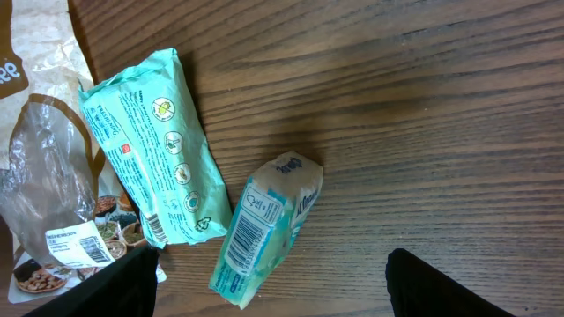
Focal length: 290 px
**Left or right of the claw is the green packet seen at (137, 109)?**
Going by the photo, left.

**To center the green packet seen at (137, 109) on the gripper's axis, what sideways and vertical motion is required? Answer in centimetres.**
Go 8.1 cm to the left and 2.9 cm up.

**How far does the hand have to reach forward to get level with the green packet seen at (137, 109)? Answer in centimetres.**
Still 8.5 cm.

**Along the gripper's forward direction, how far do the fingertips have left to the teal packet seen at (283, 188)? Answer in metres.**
0.034 m from the fingertips.

